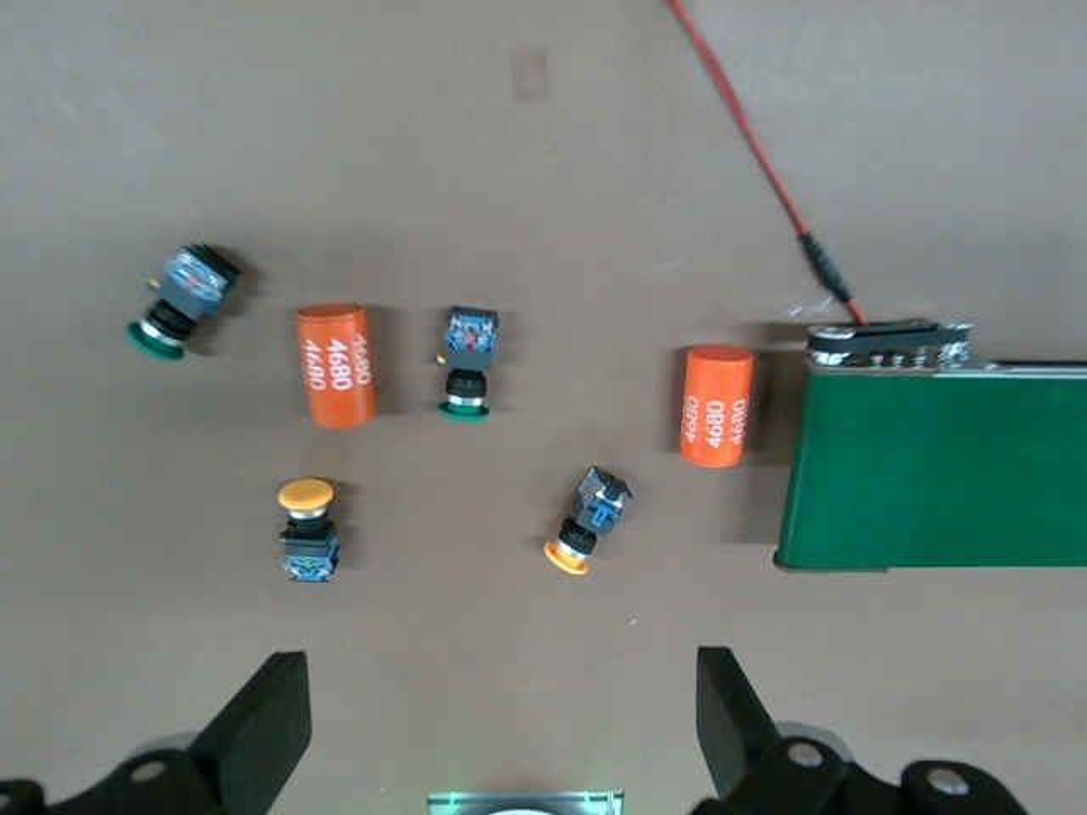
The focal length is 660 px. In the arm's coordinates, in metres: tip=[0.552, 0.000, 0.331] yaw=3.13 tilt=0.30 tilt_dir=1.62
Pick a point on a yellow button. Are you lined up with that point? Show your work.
Yellow button: pixel (308, 493)
Spot straight below the gripper: (523, 325)
Gap right in the image ≈ -0.169 m
Gap up in the image ≈ -0.120 m
Image right, in the arm's axes = (cos(yaw), sin(yaw)) = (cos(3.13), sin(3.13)) = (-1.000, 0.012)
Image up, in the arm's axes = (-sin(yaw), cos(yaw)) = (-0.012, -1.000)
Move = gap right * image right + gap up * image up = -0.169 * (-1.000, 0.012) + (-0.120) * (-0.012, -1.000) = (0.170, 0.118) m
Target = tip + move = (0.552, 0.000) + (0.170, 0.118) = (0.722, 0.118) m
Distance to move = sqrt(0.170^2 + 0.118^2) = 0.207 m
Lined up (within 0.02 m)? 0.207 >= 0.02, so no
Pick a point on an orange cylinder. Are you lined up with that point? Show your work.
Orange cylinder: pixel (333, 335)
Spot straight below the gripper: (523, 325)
Gap right in the image ≈ -0.125 m
Gap up in the image ≈ 0.008 m
Image right, in the arm's axes = (cos(yaw), sin(yaw)) = (cos(3.13), sin(3.13)) = (-1.000, 0.012)
Image up, in the arm's axes = (-sin(yaw), cos(yaw)) = (-0.012, -1.000)
Move = gap right * image right + gap up * image up = -0.125 * (-1.000, 0.012) + 0.008 * (-0.012, -1.000) = (0.125, -0.009) m
Target = tip + move = (0.552, 0.000) + (0.125, -0.009) = (0.677, -0.009) m
Distance to move = sqrt(0.125^2 + (-0.009)^2) = 0.125 m
Lined up (within 0.02 m)? 0.125 >= 0.02, so no
